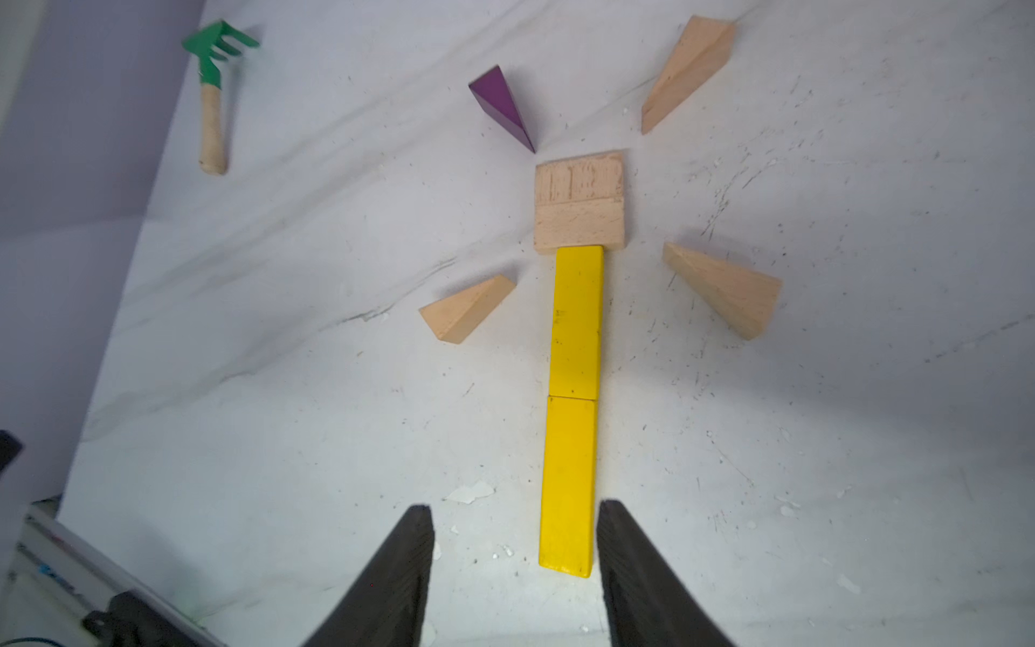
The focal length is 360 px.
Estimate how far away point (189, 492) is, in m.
0.35
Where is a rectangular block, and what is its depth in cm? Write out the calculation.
Location: (569, 459)
Edges: (542, 485), (594, 488)
Apparent size = sqrt((594 - 542)**2 + (488 - 485)**2) = 52 px
Real size ~ 3.1 cm
Depth = focal length * real size / apparent size = 360 * 3.1 / 52 = 21.5 cm
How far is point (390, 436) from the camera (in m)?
0.28
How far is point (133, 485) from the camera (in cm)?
37.7
